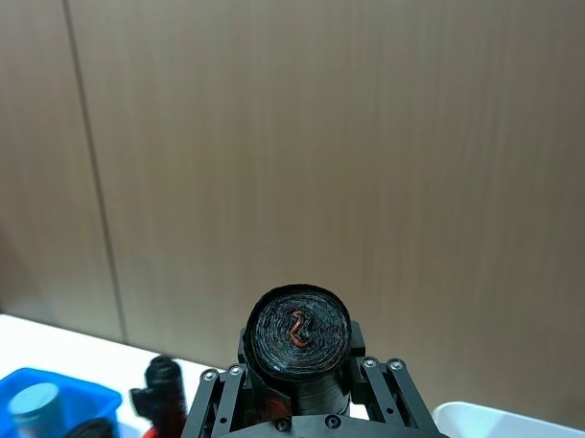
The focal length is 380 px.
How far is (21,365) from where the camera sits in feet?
2.06

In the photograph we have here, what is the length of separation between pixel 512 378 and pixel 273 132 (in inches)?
16.22

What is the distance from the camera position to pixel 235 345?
0.59 m

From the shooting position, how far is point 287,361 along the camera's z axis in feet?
0.41

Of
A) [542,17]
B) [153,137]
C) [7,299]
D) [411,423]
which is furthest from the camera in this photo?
[7,299]

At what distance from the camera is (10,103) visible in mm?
597

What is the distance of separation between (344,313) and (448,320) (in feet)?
1.20

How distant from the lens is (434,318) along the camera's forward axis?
46.0 cm

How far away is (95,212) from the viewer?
60.7 cm

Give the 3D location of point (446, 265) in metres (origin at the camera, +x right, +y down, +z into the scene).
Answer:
(0.178, 0.053, 0.434)

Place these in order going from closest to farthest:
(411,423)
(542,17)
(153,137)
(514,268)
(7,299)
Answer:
(411,423) → (542,17) → (514,268) → (153,137) → (7,299)

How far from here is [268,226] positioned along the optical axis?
505 mm

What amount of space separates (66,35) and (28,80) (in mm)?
110

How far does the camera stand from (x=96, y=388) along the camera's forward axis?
18.54 inches

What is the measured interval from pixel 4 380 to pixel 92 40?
467 millimetres

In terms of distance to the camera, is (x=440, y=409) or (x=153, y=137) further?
(x=153, y=137)

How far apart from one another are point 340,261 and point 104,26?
0.44 m

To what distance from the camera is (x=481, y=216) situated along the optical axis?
1.325ft

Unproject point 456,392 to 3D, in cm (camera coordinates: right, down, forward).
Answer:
(21.0, 22.3, 48.0)

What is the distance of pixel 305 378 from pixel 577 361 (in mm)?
441

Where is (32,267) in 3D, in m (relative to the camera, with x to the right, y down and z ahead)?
(-0.489, 0.092, 0.702)

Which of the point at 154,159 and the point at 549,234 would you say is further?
the point at 154,159

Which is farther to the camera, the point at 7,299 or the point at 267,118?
the point at 7,299
